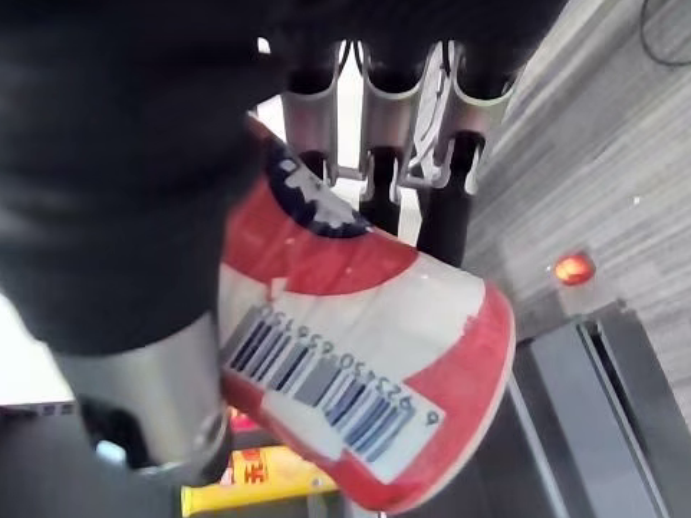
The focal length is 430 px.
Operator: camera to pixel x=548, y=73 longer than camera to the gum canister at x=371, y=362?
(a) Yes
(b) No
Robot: (a) Yes
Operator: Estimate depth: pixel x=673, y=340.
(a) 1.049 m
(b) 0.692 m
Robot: (b) 0.692 m
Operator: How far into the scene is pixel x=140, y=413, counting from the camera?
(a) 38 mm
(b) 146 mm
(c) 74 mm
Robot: (c) 74 mm
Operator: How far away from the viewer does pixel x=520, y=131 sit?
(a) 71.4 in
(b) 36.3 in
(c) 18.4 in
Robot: (b) 36.3 in
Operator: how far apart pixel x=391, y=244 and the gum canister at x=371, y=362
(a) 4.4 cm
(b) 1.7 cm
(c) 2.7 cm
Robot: (c) 2.7 cm
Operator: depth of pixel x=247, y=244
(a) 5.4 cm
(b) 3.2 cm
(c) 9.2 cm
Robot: (c) 9.2 cm
